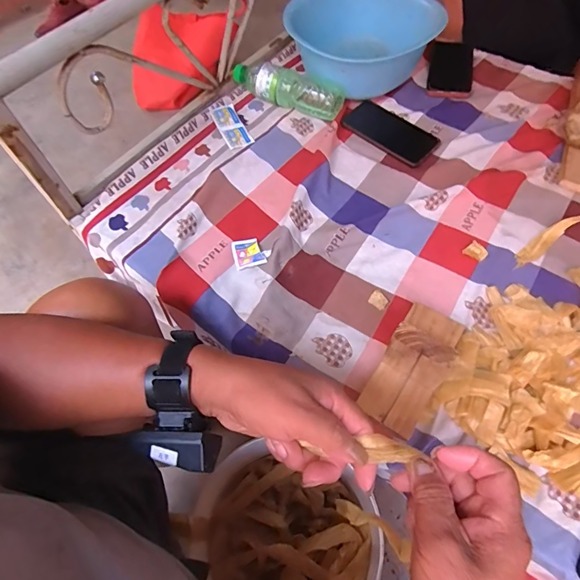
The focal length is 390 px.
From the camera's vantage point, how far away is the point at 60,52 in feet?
1.613

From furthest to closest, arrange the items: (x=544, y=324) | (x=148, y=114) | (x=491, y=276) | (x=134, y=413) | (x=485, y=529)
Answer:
(x=148, y=114), (x=491, y=276), (x=544, y=324), (x=134, y=413), (x=485, y=529)

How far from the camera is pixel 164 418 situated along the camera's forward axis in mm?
317

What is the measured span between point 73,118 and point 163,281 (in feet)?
0.859

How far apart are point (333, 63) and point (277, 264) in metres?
0.382

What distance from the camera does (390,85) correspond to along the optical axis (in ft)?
2.342

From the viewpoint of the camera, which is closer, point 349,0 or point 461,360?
point 461,360

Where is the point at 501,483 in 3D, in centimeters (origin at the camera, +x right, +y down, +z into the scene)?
(14.3, 13.1, 26.7)

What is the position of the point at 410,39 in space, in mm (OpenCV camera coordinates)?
(199, -411, 648)

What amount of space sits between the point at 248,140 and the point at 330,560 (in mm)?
675

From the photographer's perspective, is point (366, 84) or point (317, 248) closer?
point (317, 248)

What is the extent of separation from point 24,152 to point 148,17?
83.3cm

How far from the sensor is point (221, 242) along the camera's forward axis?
1.934 feet

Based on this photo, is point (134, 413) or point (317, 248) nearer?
point (134, 413)

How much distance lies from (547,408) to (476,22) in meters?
0.900

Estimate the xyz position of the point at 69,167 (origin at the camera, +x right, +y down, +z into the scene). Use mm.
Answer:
(-659, -365, 1176)

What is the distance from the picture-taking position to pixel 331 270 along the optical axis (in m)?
0.564

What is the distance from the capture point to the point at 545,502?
0.412m

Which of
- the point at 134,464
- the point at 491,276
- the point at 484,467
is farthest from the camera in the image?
the point at 491,276

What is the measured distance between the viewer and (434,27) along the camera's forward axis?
2.144ft

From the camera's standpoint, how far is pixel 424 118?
700 millimetres

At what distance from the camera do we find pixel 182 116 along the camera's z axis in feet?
2.312

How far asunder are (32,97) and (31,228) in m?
0.488
